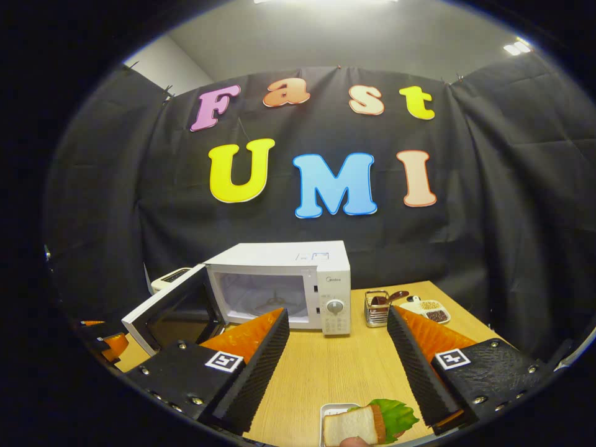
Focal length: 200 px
Check: the small snack dish near (429,308) nearer than 20 cm to camera? Return a boolean.
Answer: false
For this image, is the metal cutlery holder near (377,307) less than 90 cm away from the camera? Return a boolean.
Answer: true
The metal cutlery holder near (377,307) from pixel (266,268), distance? Round it. Tell me briefly.
Answer: Just about 33 cm.
For this image, determine the depth of pixel (308,351). Round it. Tell me briefly.
Answer: Roughly 39 cm.
When you look at this picture and think about how far things are from the camera, which would you say is nearer, pixel (421,283) or pixel (266,268)? Tell me briefly.
Answer: It looks like pixel (266,268) is nearer.
What depth does the camera see pixel (374,252) at? Round it. Tell me briefly.
Answer: 78 cm, roughly.
